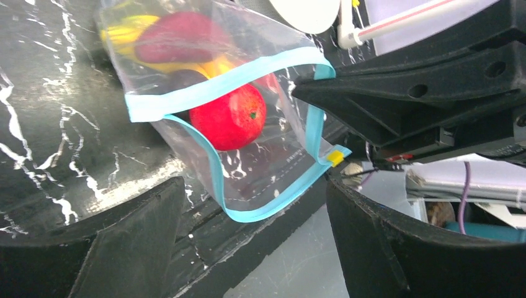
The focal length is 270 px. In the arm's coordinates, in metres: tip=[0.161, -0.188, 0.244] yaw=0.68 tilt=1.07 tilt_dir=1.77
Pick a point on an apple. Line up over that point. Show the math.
Apple: pixel (227, 119)
Where the gripper would land: (217, 178)
Gap right in the picture: about 0.050 m
Gap up in the picture: about 0.051 m
Picture right, in the arm's axes = (cos(yaw), sin(yaw)) = (cos(0.68), sin(0.68)) = (0.778, 0.629)
Picture up, in the arm's axes = (-sin(yaw), cos(yaw)) = (-0.629, 0.778)
Move = gap right * picture right + gap up * picture up = 0.050 * (0.778, 0.629) + 0.051 * (-0.629, 0.778) = (0.007, 0.071) m
Target = tip + move = (0.161, -0.188) + (0.007, 0.071) = (0.168, -0.117) m
Distance to move = sqrt(0.007^2 + 0.071^2) = 0.071 m
Lined up before the move (within 0.02 m)? 0.071 >= 0.02, so no
